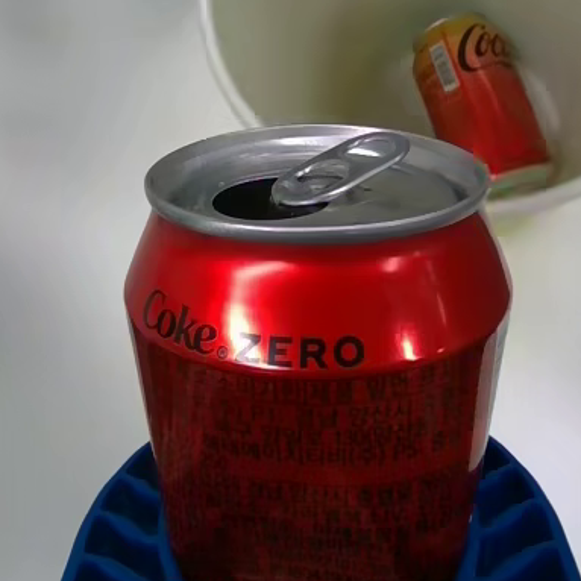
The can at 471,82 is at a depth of 38.0 cm.
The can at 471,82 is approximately 6.3 cm in width.
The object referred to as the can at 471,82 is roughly 12.0 cm long.
